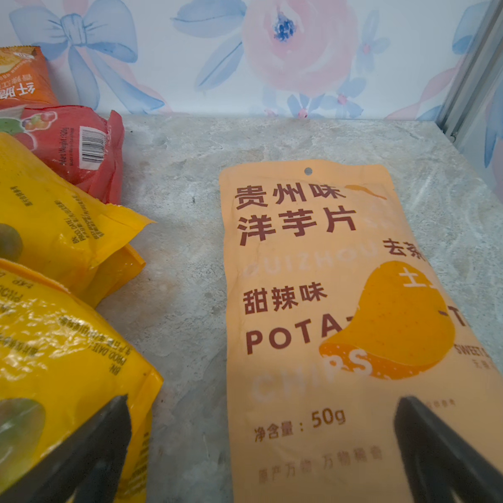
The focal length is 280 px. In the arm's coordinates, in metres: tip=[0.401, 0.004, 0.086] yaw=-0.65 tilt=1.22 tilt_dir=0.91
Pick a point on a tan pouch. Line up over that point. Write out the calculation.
Tan pouch: at (339, 305)
Going straight down, the gripper lands at: (266, 439)
Offset right in the picture ≈ 0.040 m
Offset up in the picture ≈ 0.059 m
Picture right, in the arm's axes = (cos(yaw), sin(yaw)) = (cos(-0.65), sin(-0.65)) = (0.796, -0.605)
Picture up, in the arm's axes = (-sin(yaw), cos(yaw)) = (0.605, 0.796)
Move = offset right × picture right + offset up × picture up = 0.040 × (0.796, -0.605) + 0.059 × (0.605, 0.796) = (0.068, 0.023) m
Target = tip + move = (0.401, 0.004) + (0.068, 0.023) = (0.469, 0.027) m
Length of the move = √(0.068² + 0.023²) = 0.072 m
Already lined up (within 0.02 m)? 0.072 ≥ 0.02, so no
